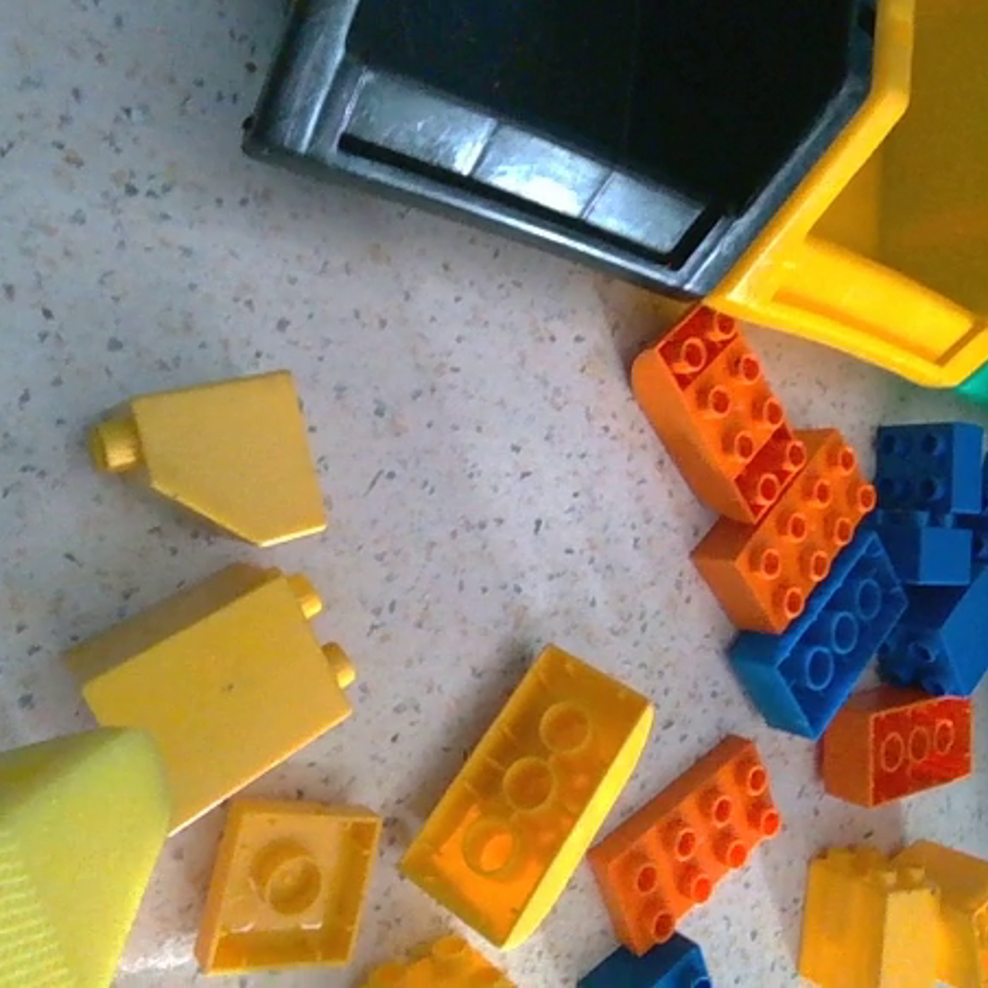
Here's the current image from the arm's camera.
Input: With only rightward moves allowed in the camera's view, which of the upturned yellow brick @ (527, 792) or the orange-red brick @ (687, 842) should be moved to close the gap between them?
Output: the upturned yellow brick
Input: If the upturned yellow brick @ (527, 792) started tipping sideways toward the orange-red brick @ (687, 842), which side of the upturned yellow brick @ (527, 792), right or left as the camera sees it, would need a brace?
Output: right
